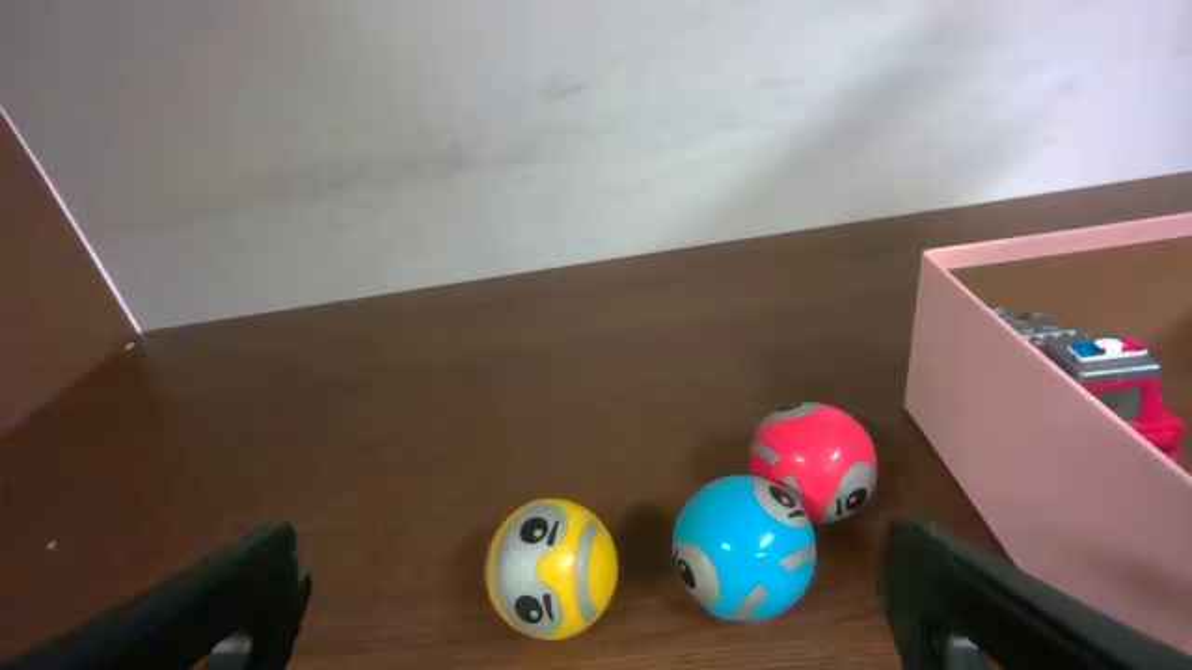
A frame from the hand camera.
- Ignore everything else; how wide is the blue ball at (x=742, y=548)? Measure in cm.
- 6 centimeters
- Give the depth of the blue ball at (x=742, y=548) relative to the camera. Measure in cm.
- 23 centimeters
